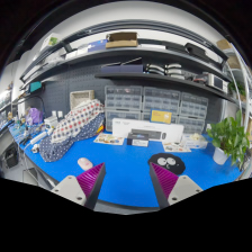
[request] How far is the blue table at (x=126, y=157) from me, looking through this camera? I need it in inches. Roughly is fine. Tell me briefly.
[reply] Maybe 21in.
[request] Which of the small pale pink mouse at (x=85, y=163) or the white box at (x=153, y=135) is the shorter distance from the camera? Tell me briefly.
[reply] The small pale pink mouse is nearer the lens.
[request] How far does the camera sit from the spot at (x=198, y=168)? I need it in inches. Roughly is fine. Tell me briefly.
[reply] That's 16in.
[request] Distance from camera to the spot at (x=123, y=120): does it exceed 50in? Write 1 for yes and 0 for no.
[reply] 0
